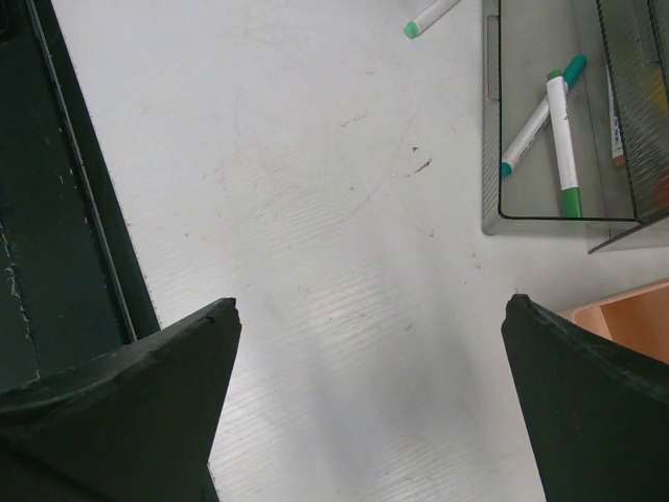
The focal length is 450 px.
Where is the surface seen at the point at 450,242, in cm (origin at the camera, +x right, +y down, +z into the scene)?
(8.9, -0.7, 34.1)

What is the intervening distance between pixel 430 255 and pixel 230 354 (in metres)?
0.22

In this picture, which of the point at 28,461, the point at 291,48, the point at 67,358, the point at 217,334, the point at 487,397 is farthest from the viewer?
the point at 291,48

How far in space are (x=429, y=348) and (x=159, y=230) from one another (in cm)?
22.5

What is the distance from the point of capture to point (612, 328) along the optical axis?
12.17 inches

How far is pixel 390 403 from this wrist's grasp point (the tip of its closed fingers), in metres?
0.19

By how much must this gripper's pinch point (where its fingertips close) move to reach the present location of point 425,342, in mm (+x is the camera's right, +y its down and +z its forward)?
(55, 48, 177)

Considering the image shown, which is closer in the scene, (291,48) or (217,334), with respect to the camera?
(217,334)

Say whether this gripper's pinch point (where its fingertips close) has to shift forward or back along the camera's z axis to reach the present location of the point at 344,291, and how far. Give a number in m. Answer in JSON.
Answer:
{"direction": "forward", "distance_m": 0.190}

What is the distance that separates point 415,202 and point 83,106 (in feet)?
0.95

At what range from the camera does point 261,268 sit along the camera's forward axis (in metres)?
0.35

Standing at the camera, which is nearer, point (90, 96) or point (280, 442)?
point (280, 442)

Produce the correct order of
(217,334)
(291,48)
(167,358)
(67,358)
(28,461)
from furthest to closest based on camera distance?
(291,48) > (67,358) > (217,334) > (167,358) > (28,461)

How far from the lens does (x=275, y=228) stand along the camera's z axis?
1.163ft

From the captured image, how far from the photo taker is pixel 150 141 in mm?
381

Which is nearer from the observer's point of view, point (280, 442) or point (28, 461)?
point (28, 461)

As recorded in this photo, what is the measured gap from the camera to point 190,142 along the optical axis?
14.85 inches

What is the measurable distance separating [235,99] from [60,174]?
0.15 m

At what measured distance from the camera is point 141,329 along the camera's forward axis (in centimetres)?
34.6

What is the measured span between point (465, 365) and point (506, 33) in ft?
0.92

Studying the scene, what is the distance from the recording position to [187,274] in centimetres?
35.2

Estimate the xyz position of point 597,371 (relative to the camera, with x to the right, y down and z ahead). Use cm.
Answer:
(5.1, 2.3, 8.3)

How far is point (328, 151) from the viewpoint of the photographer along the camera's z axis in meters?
0.36

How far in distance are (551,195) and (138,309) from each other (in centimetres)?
32.7

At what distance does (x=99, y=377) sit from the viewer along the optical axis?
87 mm

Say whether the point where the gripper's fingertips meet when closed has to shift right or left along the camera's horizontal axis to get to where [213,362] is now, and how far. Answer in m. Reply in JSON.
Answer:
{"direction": "left", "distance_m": 0.046}

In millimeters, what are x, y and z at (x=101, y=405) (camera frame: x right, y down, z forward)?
(-39, 26, 78)
